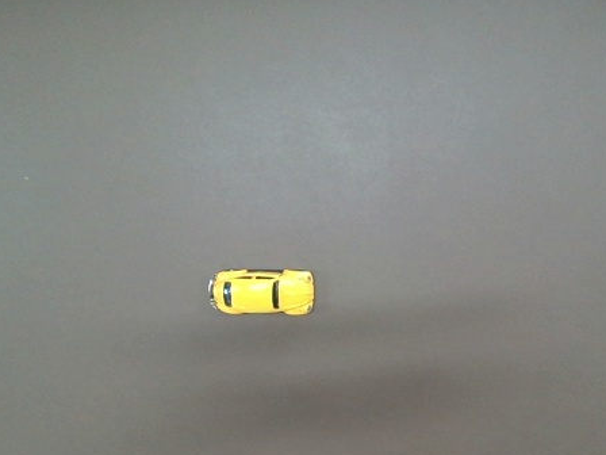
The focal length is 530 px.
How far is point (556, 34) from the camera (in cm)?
52.9
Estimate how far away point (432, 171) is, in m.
0.55
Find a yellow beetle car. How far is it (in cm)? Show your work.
Location: (244, 291)
Edges: (208, 292), (313, 292)
Size in the image = 313 − 208 = 105 px
Physical size ≈ 10.9 cm
Depth = focal length × physical size / size in the image = 530 × 10.9 / 105 = 55.0 cm
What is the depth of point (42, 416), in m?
0.59
